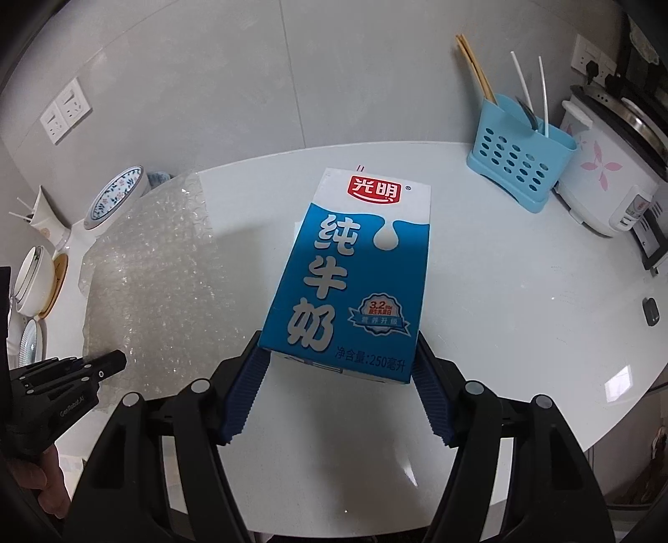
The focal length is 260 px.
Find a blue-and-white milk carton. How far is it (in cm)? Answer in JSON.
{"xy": [355, 271], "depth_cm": 10.6}
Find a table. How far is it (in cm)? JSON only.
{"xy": [522, 313], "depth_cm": 24.5}
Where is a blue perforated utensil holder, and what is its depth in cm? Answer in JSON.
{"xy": [518, 167], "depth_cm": 29.5}
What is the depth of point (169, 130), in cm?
32.7
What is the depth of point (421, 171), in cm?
37.2
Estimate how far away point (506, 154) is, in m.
0.30
